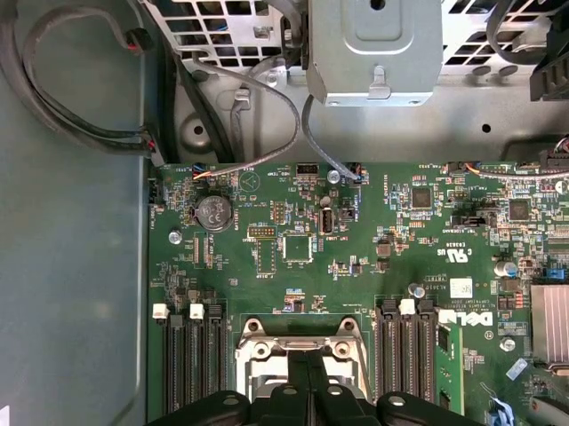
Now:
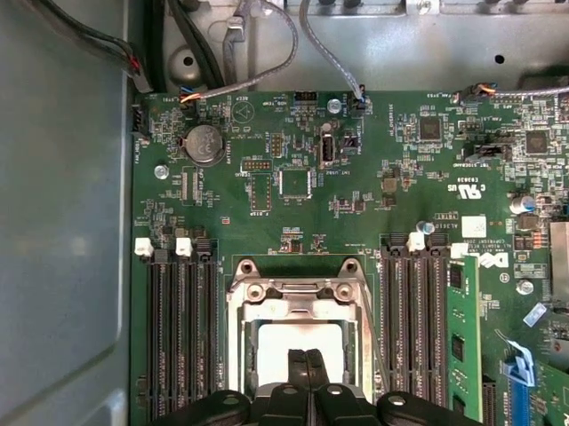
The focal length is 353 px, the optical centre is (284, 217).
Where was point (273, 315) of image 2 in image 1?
[277, 371]
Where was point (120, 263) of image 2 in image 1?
[138, 321]
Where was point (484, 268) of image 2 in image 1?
[470, 326]
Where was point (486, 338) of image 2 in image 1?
[472, 391]
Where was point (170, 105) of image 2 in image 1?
[182, 174]
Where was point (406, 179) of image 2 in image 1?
[399, 244]
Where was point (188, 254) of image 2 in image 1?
[200, 317]
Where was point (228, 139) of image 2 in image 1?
[235, 207]
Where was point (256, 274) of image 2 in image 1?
[262, 332]
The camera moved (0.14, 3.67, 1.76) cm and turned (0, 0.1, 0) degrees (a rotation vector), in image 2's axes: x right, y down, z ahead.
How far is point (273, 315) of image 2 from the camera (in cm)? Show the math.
Match in image 1: (277, 371)
Lens distortion: small
Corrected for the turn = (277, 371) rotated by (0, -0.1, 0) degrees = (276, 371)
Disparity in y = 371 − 315 = 56 px
Pixels from centre = 371 − 217 = 154 px
Depth = (focal length × move down − pixels from centre × move ahead) ÷ disparity = (353 × 3.67 − 154 × 1.76) ÷ 56 = (1295.51 − 271.04) ÷ 56 = 1024.47 ÷ 56 = 18.3 cm
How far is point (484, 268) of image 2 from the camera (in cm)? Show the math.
Match in image 1: (470, 326)
Lens distortion: small
Corrected for the turn = (470, 326) rotated by (0, -0.1, 0) degrees = (469, 326)
Disparity in y = 326 − 268 = 58 px
Pixels from centre = 326 − 217 = 109 px
Depth = (focal length × move down − pixels from centre × move ahead) ÷ disparity = (353 × 3.67 − 109 × 1.76) ÷ 58 = (1295.51 − 191.84) ÷ 58 = 1103.67 ÷ 58 = 19.0 cm
